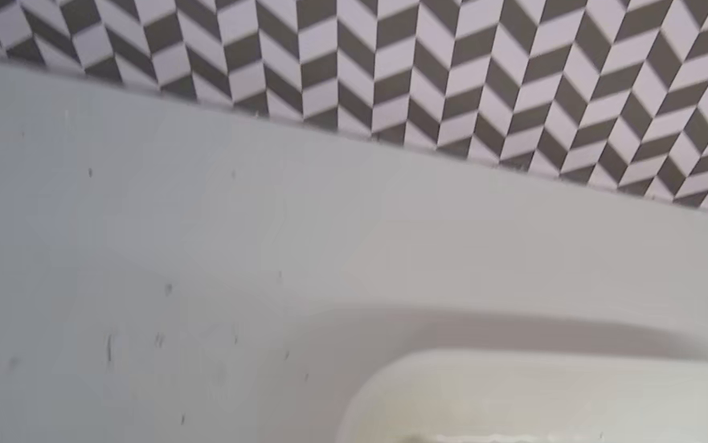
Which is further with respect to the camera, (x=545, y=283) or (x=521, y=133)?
(x=521, y=133)

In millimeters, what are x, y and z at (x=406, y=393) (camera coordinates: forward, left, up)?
(246, -26, -77)

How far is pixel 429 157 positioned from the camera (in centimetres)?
42.6

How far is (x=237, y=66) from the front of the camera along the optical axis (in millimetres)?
418

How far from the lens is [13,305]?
317 millimetres

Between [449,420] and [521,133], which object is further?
[521,133]

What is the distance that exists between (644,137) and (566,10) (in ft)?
0.365

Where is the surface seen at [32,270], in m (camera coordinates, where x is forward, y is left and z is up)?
(0.332, 0.170, -0.030)

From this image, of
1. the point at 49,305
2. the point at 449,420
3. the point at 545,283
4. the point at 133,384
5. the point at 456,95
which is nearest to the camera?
the point at 449,420

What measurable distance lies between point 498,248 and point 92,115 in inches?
11.10

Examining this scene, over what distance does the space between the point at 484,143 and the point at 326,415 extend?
0.773ft

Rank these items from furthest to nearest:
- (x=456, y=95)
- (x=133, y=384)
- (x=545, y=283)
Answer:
(x=456, y=95) > (x=545, y=283) > (x=133, y=384)

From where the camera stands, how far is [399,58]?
39.1cm

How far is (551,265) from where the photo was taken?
374 mm

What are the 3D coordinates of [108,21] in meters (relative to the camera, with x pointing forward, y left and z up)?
(0.416, 0.150, 0.112)

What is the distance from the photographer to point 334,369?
300 millimetres

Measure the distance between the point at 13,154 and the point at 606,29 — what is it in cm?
37.4

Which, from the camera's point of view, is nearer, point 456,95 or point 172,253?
point 172,253

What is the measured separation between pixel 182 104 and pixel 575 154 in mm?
289

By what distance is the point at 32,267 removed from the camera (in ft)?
1.094

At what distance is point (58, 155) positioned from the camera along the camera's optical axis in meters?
0.390

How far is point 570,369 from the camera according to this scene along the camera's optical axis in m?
0.242

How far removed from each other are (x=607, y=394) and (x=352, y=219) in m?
0.194
